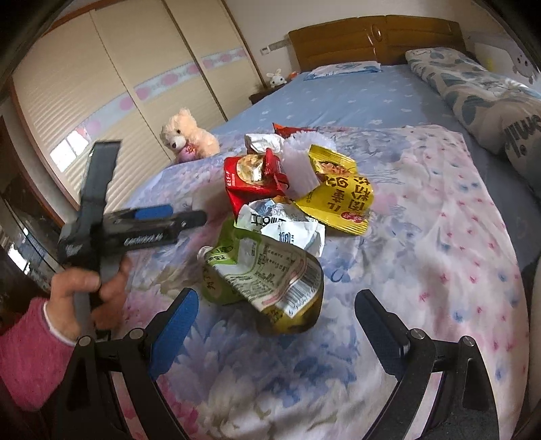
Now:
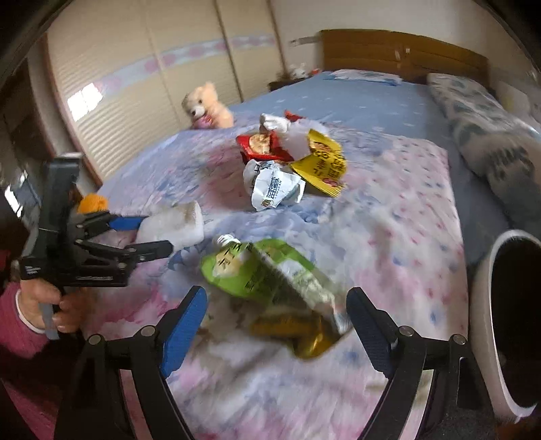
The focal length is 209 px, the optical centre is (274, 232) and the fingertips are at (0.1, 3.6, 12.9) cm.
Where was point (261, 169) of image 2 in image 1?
[262, 222]
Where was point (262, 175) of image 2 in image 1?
[266, 232]
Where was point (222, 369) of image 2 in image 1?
out of view
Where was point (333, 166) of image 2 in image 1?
[355, 196]
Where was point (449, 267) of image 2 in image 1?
[511, 302]
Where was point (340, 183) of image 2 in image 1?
[366, 215]
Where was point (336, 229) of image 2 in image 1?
[376, 284]
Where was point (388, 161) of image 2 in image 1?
[411, 165]
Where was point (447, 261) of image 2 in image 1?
[508, 294]
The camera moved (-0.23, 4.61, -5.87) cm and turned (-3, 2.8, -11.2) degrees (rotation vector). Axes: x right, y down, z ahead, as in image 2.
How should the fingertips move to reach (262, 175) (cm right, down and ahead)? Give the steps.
Match in image 1: (266, 232)
Lens distortion: small
Corrected for the turn = (266, 232) rotated by (3, -2.8, 11.2) degrees = (257, 219)
Disparity in y = 219 − 175 = 44 px
Pixels from centre = 219 − 232 = -13 px
Depth = (focal length × move down − pixels from centre × move ahead) / disparity = (209 × 4.61 − (-13) × (-5.87)) / 44 = (963.49 − 76.31) / 44 = 887.18 / 44 = 20.2 cm
Right of the camera = (x − centre x) × depth / focal length = (262 − 274) × 20.2 / 209 = -1.2 cm
Down from the camera = (y − centre y) × depth / focal length = (175 − 232) × 20.2 / 209 = -5.5 cm
Offset = (right, down, depth) − fingertips = (-1.2, -5.5, 20.2) − (0.1, 3.6, 12.9) = (-1.3, -9.1, 7.3) cm
Between the fingers? no
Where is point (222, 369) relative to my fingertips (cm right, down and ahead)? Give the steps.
Match in image 1: out of view, so can't triangulate
Depth by eye ≈ 12.2 cm
Right of the camera ≈ -3.7 cm
Down from the camera ≈ 9.7 cm
Offset = (right, down, depth) − fingertips = (-3.7, 9.7, 12.2) − (0.1, 3.6, 12.9) = (-3.8, 6.1, -0.7) cm
Between the fingers? no
